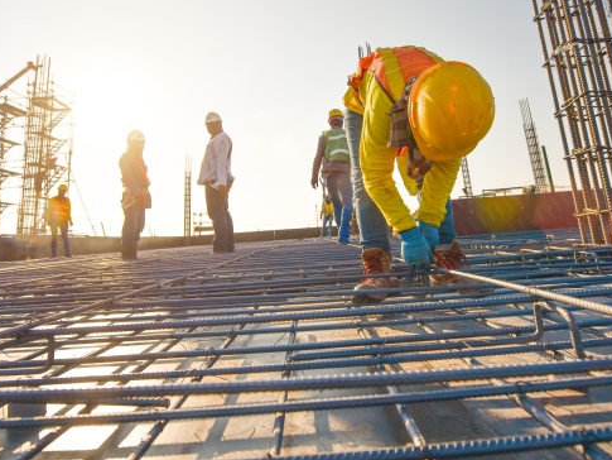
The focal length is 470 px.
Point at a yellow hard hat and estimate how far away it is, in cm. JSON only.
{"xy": [449, 110], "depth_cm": 131.7}
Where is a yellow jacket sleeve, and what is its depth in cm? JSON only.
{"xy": [380, 157], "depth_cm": 161.5}
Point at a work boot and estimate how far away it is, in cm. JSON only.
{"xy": [456, 263], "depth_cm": 179.4}
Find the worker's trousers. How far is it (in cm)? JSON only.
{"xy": [360, 193], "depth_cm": 181.3}
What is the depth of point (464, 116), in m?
1.322
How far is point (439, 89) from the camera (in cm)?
133.0
